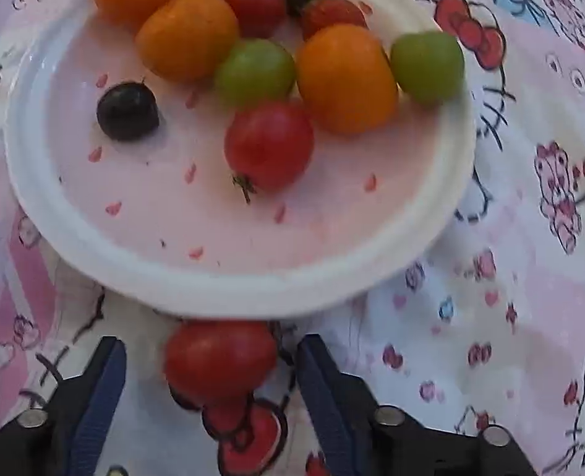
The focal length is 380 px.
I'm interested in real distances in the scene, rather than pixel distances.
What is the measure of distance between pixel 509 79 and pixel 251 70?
131 mm

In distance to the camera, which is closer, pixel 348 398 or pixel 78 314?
pixel 348 398

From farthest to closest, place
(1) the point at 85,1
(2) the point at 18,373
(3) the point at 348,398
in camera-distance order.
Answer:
(1) the point at 85,1, (2) the point at 18,373, (3) the point at 348,398

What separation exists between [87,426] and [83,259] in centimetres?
5.7

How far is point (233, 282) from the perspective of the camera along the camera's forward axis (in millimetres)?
119

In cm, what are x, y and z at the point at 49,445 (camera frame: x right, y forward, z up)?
(-4.8, 5.8, -4.4)

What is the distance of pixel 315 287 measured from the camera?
0.12 metres

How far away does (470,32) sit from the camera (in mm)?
164

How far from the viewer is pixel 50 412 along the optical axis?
65 mm

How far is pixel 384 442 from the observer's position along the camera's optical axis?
0.07 meters

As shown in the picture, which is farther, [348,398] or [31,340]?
[31,340]

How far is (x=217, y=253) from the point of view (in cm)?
13.3

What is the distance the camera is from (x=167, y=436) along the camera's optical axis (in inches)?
4.34

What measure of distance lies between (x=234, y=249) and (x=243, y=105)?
5.6cm

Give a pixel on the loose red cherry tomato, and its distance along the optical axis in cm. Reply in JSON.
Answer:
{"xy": [220, 358], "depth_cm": 10.4}

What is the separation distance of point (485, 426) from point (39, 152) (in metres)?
0.20

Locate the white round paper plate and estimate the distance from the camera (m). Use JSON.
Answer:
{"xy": [78, 232], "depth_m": 0.115}

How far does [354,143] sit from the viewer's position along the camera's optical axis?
0.16 m

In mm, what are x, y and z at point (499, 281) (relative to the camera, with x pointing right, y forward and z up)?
(80, 130, -15)
